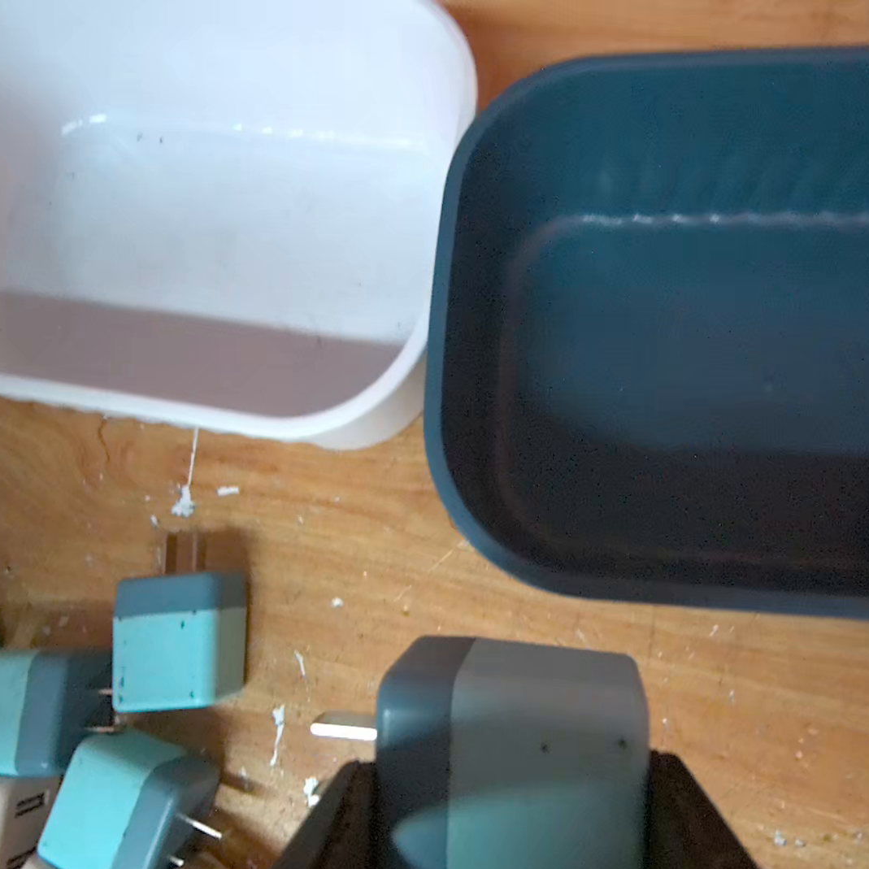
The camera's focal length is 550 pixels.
1. What would the plug at (177,611) measure tip to tip? A rough figure will do. Answer in a sentence.
From one end to the other, the plug at (177,611) is roughly 7 centimetres.
